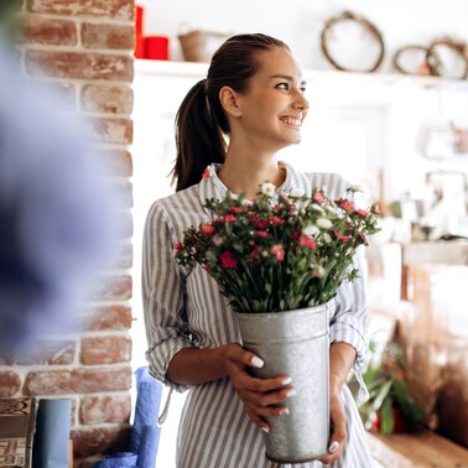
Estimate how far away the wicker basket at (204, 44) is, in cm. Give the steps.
Edges: (178, 35), (227, 38)
Physical size ≈ 27.3 cm
Apparent size = √((227 - 178)² + (38 - 35)²) = 49 px
Focal length ≈ 730 px
Distance from the camera = focal length × physical size / apparent size = 730 × 27.3 / 49 = 406.7 cm
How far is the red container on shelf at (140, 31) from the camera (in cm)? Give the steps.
Edges: (140, 5), (138, 58)
Physical size ≈ 27.6 cm
Apparent size = √((140 - 138)² + (58 - 5)²) = 53 px
Distance from the camera = focal length × physical size / apparent size = 730 × 27.6 / 53 = 380.2 cm
